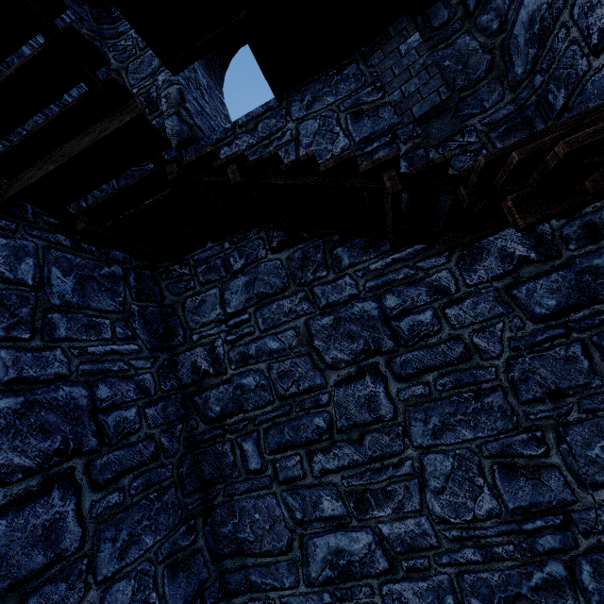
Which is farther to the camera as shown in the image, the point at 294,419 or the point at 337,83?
the point at 337,83

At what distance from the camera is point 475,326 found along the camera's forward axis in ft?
12.3

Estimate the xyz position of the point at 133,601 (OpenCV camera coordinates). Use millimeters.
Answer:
(-1771, 3151, 3176)

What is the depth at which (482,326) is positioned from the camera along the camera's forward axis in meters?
3.72

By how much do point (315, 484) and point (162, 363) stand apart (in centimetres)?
286

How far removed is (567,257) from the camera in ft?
11.6

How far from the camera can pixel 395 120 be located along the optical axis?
434 cm

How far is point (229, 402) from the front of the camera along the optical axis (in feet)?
15.1

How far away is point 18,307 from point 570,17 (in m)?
6.14

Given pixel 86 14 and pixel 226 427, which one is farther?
pixel 86 14

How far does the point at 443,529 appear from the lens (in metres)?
3.59

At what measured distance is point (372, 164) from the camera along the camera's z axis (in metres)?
2.62

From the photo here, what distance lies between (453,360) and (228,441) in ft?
11.0

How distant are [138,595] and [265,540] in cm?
159

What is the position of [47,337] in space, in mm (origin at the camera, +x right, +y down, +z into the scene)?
(-2803, 390, 3328)

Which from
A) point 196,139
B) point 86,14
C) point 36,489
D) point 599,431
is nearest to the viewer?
point 36,489

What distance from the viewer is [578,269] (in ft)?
11.4

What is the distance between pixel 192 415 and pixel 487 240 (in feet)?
15.9

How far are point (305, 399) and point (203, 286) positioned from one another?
2.45 meters

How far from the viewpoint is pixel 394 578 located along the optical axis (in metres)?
3.68

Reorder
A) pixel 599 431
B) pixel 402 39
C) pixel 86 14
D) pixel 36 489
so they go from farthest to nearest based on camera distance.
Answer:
pixel 86 14 > pixel 402 39 > pixel 599 431 > pixel 36 489

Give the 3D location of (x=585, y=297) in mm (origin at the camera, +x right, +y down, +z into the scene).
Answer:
(3235, -48, 3445)

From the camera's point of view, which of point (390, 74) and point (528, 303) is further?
point (390, 74)
